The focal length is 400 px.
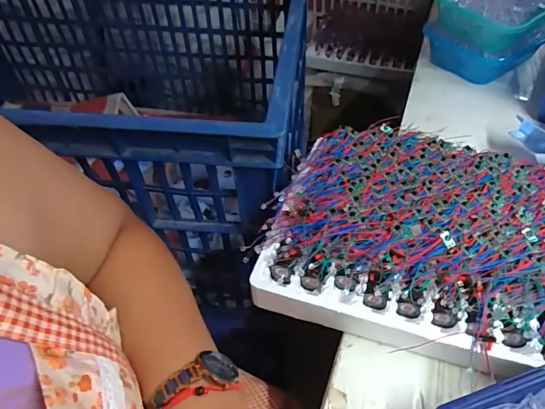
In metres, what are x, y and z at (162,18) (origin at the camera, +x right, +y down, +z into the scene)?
(-0.248, -0.438, 0.954)

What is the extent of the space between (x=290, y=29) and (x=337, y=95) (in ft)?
2.019

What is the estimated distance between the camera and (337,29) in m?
1.120

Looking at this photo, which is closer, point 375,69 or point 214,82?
point 375,69

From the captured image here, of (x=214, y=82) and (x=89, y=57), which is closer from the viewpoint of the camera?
(x=89, y=57)

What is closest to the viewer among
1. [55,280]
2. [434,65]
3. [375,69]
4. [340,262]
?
[55,280]

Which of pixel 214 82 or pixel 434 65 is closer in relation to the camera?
pixel 434 65

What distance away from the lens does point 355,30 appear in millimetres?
1114

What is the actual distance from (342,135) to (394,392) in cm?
31.0

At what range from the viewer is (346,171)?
471 mm

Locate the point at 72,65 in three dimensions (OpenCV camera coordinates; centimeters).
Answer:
(-49.7, -35.5, 107.2)

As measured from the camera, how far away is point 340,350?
0.384 m

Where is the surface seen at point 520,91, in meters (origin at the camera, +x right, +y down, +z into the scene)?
(0.455, -0.206, 0.662)

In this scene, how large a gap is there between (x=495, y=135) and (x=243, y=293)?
0.485 metres

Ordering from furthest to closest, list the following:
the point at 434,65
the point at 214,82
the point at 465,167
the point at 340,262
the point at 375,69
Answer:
the point at 214,82 → the point at 375,69 → the point at 434,65 → the point at 465,167 → the point at 340,262

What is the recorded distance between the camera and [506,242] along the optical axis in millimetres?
390

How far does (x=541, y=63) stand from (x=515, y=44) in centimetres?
15.0

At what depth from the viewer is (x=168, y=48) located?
104.1cm

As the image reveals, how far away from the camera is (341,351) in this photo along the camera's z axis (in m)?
0.383

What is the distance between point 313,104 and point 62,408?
1113mm

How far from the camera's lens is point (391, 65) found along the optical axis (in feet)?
3.392

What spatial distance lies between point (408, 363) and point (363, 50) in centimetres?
91.3

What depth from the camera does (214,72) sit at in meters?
1.181
